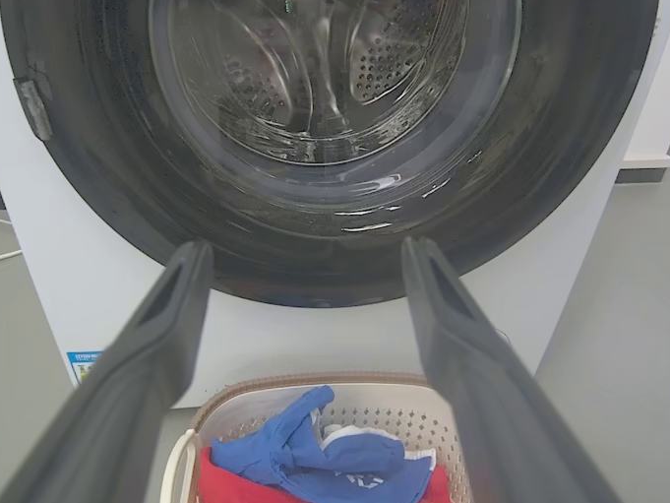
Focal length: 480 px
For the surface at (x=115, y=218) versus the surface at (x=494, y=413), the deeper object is the surface at (x=115, y=218).
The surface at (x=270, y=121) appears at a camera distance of 0.46 metres.
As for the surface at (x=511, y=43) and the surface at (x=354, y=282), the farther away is the surface at (x=354, y=282).
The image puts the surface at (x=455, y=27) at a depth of 0.42 metres.
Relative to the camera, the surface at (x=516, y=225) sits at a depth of 0.46 metres.
